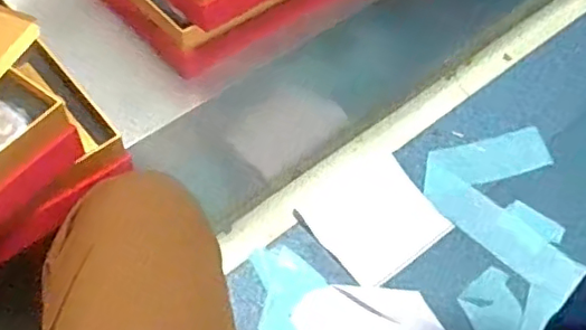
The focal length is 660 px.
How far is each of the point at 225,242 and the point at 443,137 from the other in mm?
449

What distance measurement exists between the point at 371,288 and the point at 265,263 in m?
0.166

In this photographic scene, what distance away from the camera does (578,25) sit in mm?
1445

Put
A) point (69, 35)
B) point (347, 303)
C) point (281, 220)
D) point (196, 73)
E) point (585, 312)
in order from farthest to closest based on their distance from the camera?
point (281, 220) → point (347, 303) → point (69, 35) → point (196, 73) → point (585, 312)

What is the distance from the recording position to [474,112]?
4.247ft

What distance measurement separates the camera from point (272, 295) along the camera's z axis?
105.0 cm

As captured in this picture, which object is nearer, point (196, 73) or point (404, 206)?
point (196, 73)

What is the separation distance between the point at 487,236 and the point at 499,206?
0.077 m

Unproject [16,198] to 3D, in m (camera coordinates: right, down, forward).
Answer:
(-0.258, 0.033, 0.591)

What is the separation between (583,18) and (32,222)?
1245 millimetres

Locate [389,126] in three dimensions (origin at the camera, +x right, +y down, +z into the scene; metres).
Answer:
(0.173, -0.071, 1.234)

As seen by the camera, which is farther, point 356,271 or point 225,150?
point 356,271

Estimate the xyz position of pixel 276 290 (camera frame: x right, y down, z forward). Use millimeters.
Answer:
(-29, 192, 1053)

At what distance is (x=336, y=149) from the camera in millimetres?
1168

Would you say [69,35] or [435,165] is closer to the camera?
[69,35]

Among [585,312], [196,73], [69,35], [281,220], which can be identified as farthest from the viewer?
[281,220]

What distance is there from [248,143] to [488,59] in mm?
618

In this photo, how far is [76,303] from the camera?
56.1 centimetres

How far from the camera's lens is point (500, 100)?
131.7 centimetres

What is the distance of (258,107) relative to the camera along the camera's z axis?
97.3 cm

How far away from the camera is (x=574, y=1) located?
1501 millimetres

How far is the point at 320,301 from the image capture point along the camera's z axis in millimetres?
1040

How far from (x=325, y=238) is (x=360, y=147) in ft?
0.612
